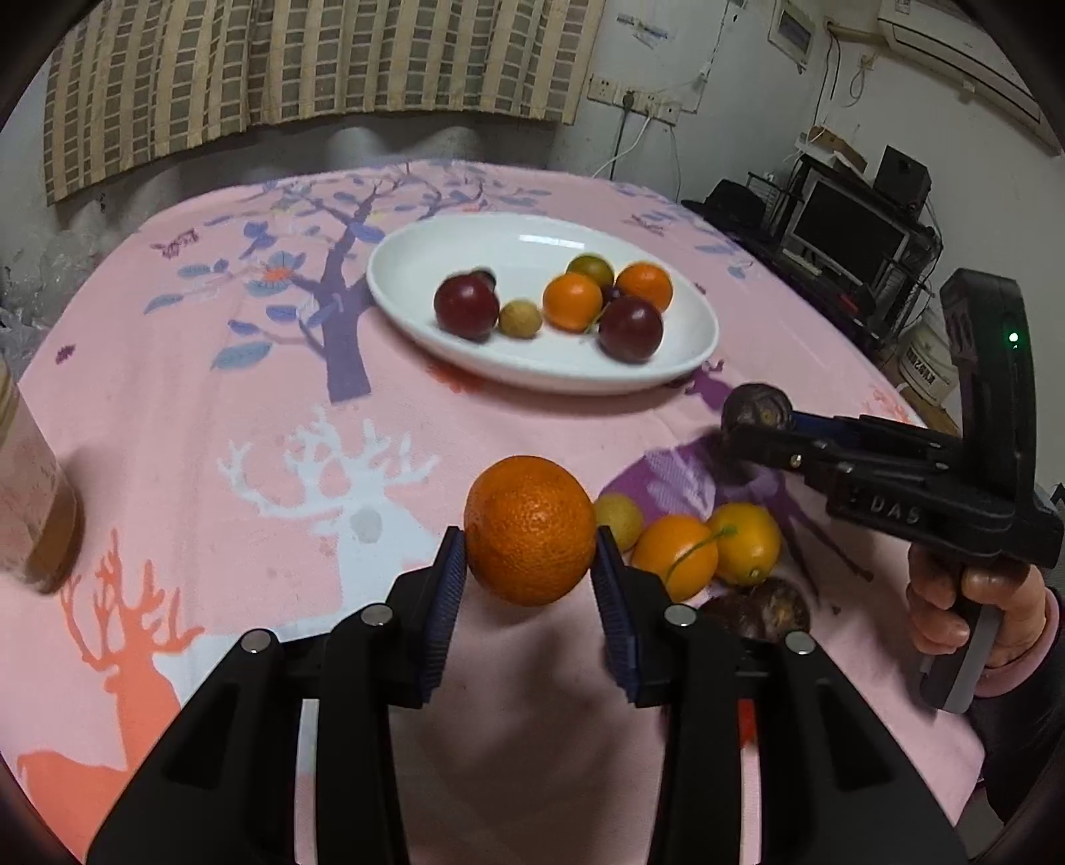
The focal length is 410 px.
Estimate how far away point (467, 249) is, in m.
0.323
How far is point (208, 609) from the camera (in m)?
0.113
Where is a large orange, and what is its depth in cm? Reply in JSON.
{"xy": [530, 529], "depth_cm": 10.7}
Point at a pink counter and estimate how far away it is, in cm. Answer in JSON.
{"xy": [200, 413], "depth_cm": 17.1}
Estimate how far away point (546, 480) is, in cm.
11.6
